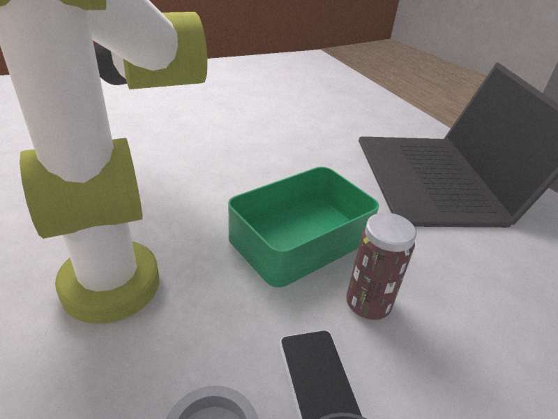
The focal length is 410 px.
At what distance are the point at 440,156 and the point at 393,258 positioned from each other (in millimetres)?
525

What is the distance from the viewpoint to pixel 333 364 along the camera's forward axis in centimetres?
51.2

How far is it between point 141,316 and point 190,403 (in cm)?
15.7

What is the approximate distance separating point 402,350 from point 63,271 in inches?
18.34

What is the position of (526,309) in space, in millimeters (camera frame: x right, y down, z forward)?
(368, 148, 615)

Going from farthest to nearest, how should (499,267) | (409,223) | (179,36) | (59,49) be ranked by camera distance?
1. (499,267)
2. (179,36)
3. (409,223)
4. (59,49)

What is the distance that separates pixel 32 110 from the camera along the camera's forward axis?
0.39m

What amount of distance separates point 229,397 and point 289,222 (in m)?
0.34

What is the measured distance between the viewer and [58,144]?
16.13 inches

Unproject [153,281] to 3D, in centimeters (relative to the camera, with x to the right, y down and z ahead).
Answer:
(-17.2, 9.8, 57.0)

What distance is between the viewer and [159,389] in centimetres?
48.0

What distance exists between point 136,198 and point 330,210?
39.5cm

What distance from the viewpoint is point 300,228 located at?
721 mm

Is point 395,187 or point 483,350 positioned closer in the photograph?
point 483,350

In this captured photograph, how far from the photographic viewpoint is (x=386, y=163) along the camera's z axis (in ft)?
2.95

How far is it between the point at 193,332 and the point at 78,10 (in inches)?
15.18

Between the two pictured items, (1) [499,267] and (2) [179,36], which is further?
(1) [499,267]

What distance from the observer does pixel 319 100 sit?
1.18 meters

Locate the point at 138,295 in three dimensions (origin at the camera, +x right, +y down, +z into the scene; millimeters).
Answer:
(-185, 113, 545)

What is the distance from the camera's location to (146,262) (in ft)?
1.93

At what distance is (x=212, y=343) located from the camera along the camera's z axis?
53.2 centimetres

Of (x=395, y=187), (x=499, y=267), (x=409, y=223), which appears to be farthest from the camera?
(x=395, y=187)

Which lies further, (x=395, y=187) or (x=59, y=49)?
(x=395, y=187)
